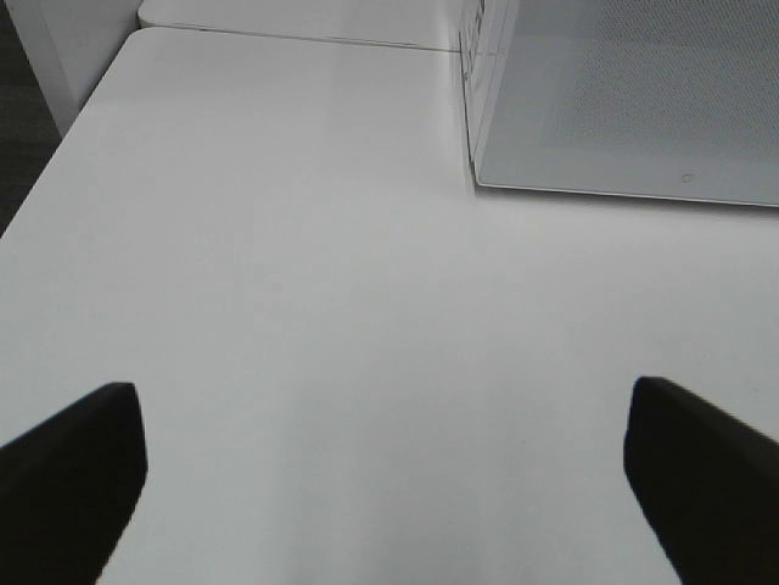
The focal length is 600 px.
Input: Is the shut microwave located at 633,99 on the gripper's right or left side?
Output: Right.
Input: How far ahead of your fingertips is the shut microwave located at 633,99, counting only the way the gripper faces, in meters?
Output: Approximately 0.36 m.
